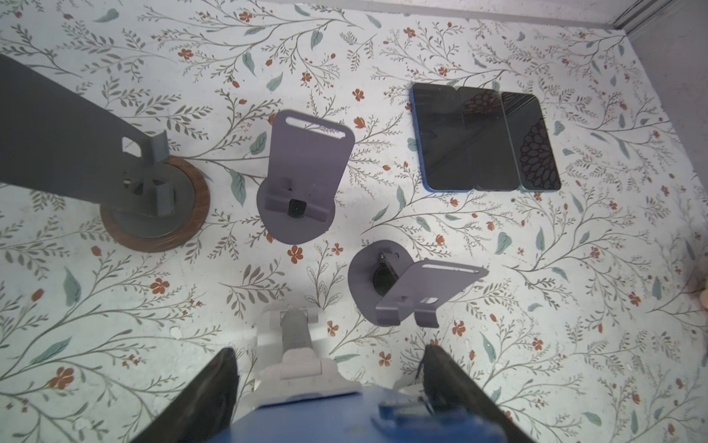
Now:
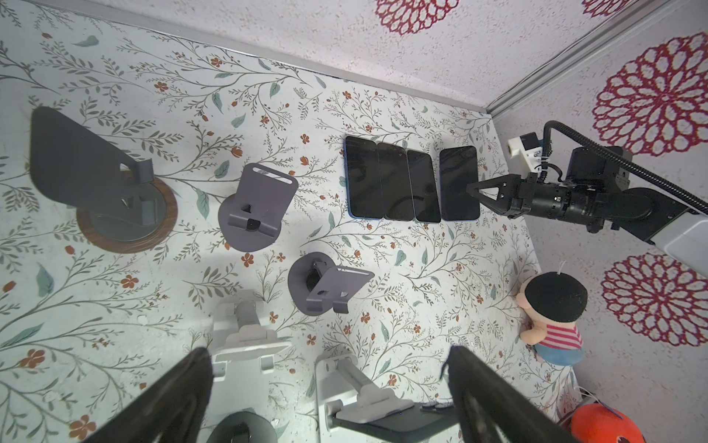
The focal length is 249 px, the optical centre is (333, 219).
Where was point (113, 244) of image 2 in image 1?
[140, 242]
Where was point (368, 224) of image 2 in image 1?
[453, 198]
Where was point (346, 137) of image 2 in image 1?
[413, 86]
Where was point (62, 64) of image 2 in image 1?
[83, 45]
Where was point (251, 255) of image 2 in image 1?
[300, 248]
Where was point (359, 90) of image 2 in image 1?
[425, 23]
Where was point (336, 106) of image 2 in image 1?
[397, 49]
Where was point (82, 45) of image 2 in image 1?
[102, 21]
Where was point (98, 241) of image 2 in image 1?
[123, 239]
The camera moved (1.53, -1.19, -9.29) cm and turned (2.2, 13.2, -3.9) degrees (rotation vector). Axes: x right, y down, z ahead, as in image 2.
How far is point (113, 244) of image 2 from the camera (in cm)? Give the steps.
Same point in image 1: (140, 242)
Lens distortion: small
Without the rotation = (140, 242) rotated by (-2.2, -13.2, 3.9) degrees = (23, 240)
Disparity in x = 23 - 113 = -90 px
Pixels from centre = 23 - 333 = -310 px
Depth = (focal length · move right - pixels from centre · move ahead) / disparity = (249 · 1.53 - (-310) · (-9.29)) / (-90) = (380.97 - 2879.9) / (-90) = -2498.93 / (-90) = 27.8 cm
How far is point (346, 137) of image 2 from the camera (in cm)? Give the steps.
Same point in image 1: (413, 86)
Lens distortion: small, but non-square pixels can throw off triangulation
Depth by eye ≈ 45.6 cm
